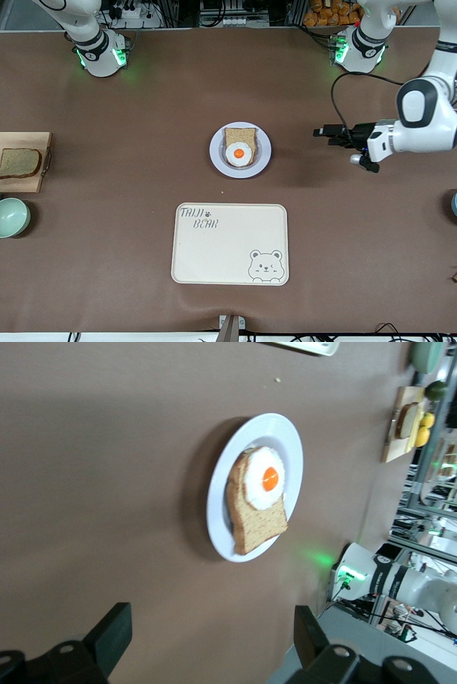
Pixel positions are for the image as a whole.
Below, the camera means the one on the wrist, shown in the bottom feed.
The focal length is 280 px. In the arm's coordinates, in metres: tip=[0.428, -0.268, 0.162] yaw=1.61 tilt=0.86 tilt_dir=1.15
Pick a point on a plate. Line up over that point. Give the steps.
Plate: pixel (217, 505)
Where the gripper would land: (95, 531)
Gap right in the picture: about 0.141 m
Gap up in the picture: about -0.010 m (measured in the arm's xy plane; from this camera angle, the point appears above the landing spot)
Picture right, in the arm's axes = (cos(yaw), sin(yaw)) = (cos(1.61), sin(1.61)) = (-0.039, 0.999)
Picture up, in the arm's axes = (-sin(yaw), cos(yaw)) = (-0.999, -0.039)
Move = gap right * picture right + gap up * picture up = 0.141 * (-0.039, 0.999) + (-0.010) * (-0.999, -0.039) = (0.004, 0.141) m
Target = tip + move = (0.428, -0.268) + (0.004, 0.141) = (0.432, -0.127) m
Length of the move = sqrt(0.004^2 + 0.141^2) = 0.141 m
Lined up already (within 0.02 m)? 0.141 >= 0.02, so no
